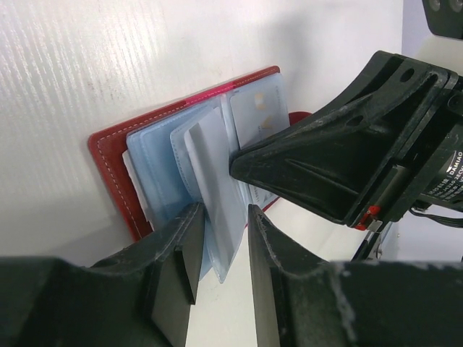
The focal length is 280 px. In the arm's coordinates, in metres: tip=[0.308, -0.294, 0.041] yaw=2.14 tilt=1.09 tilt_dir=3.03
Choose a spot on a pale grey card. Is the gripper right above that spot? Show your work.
Pale grey card: at (217, 181)
Going straight down, the gripper lands at: (184, 198)
Gap right in the image ~ 0.011 m
Gap up in the image ~ 0.010 m
Image right, in the arm's axes = (cos(yaw), sin(yaw)) = (cos(2.14), sin(2.14)) = (-0.539, 0.842)
Image up, in the arm's axes = (-sin(yaw), cos(yaw)) = (-0.842, -0.539)
Move = gap right * image right + gap up * image up = 0.011 * (-0.539, 0.842) + 0.010 * (-0.842, -0.539) = (-0.014, 0.004) m
Target = tip + move = (0.308, -0.294) + (-0.014, 0.004) = (0.294, -0.290) m
Distance to move = sqrt((-0.014)**2 + 0.004**2) = 0.015 m
Lined up (within 0.02 m)? 0.015 < 0.02, so yes
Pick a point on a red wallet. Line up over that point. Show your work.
Red wallet: at (108, 155)
Going straight down, the gripper lands at: (184, 198)
Gap right in the image ~ -0.046 m
Gap up in the image ~ 0.028 m
Image right, in the arm's axes = (cos(yaw), sin(yaw)) = (cos(2.14), sin(2.14)) = (-0.539, 0.842)
Image up, in the arm's axes = (-sin(yaw), cos(yaw)) = (-0.842, -0.539)
Move = gap right * image right + gap up * image up = -0.046 * (-0.539, 0.842) + 0.028 * (-0.842, -0.539) = (0.001, -0.054) m
Target = tip + move = (0.308, -0.294) + (0.001, -0.054) = (0.309, -0.348) m
Distance to move = sqrt(0.001**2 + (-0.054)**2) = 0.054 m
Already lined up (within 0.02 m)? 0.054 >= 0.02, so no
